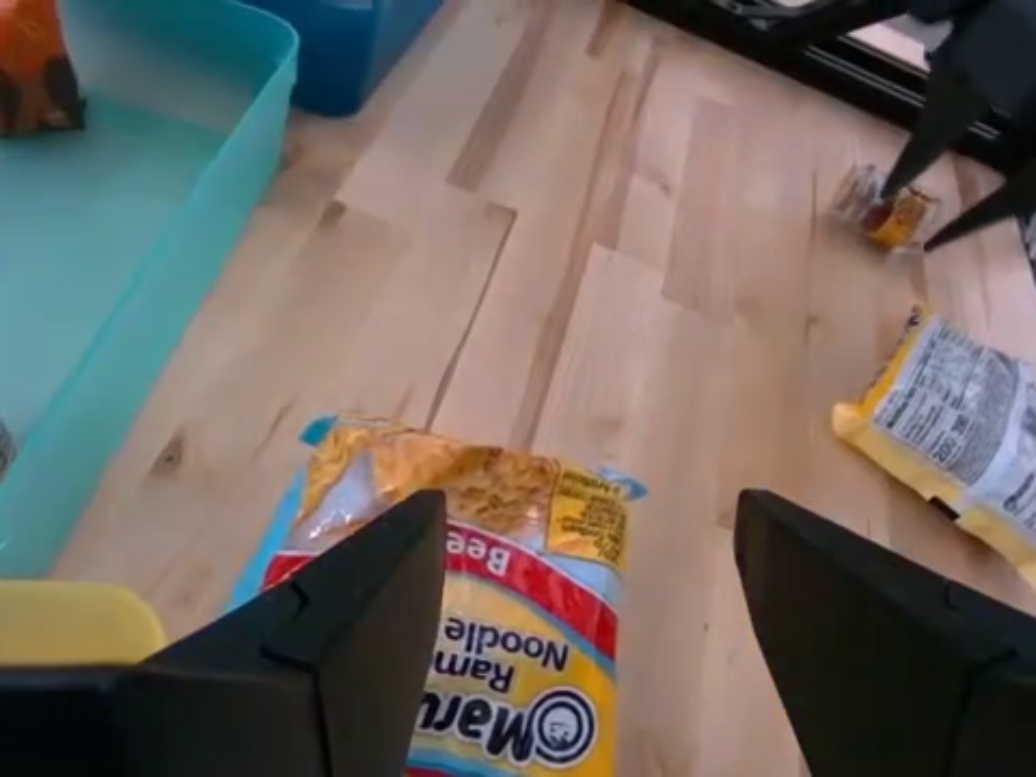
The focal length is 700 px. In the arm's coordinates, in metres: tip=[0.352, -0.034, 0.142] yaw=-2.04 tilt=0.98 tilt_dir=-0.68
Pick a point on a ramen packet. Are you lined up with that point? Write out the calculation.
Ramen packet: pixel (473, 594)
Going straight down, the gripper lands at: (456, 673)
Offset right in the picture ≈ 0.003 m
Offset up in the picture ≈ 0.022 m
Picture right, in the arm's axes = (cos(yaw), sin(yaw)) = (cos(-2.04), sin(-2.04)) = (-0.452, -0.892)
Picture up, in the arm's axes = (-sin(yaw), cos(yaw)) = (0.892, -0.452)
Move = offset right × picture right + offset up × picture up = 0.003 × (-0.452, -0.892) + 0.022 × (0.892, -0.452) = (0.018, -0.013) m
Goal = tip + move = (0.352, -0.034) + (0.018, -0.013) = (0.370, -0.047) m
Distance to move = √(0.018² + (-0.013)²) = 0.022 m
Lined up (within 0.02 m)? 0.022 ≥ 0.02, so no
